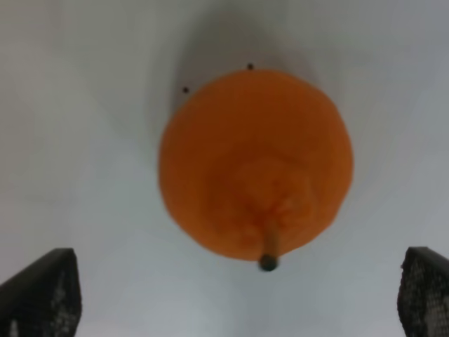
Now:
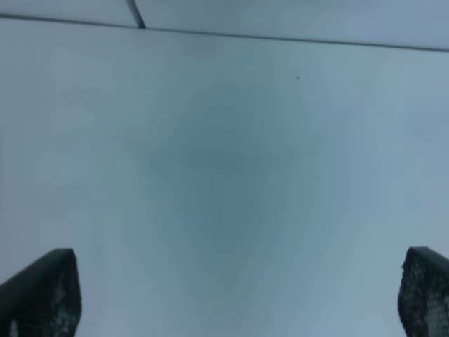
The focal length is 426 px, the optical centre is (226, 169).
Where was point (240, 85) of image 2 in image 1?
out of view
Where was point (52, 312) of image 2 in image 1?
on the gripper
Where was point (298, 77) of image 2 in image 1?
out of view
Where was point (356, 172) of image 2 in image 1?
out of view
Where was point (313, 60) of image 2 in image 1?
out of view
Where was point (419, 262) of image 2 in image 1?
on the gripper
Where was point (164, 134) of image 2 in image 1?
out of view
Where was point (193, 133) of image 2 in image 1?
out of view
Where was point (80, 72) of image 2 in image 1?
out of view
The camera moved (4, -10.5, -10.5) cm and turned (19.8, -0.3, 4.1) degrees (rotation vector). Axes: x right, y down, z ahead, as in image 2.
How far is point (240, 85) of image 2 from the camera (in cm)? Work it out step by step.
Same point in image 1: out of view, so can't triangulate
Estimated depth: about 32.7 cm
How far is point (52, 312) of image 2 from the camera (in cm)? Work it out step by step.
Same point in image 1: it moves with the camera, so can't triangulate
Estimated depth: about 10.9 cm
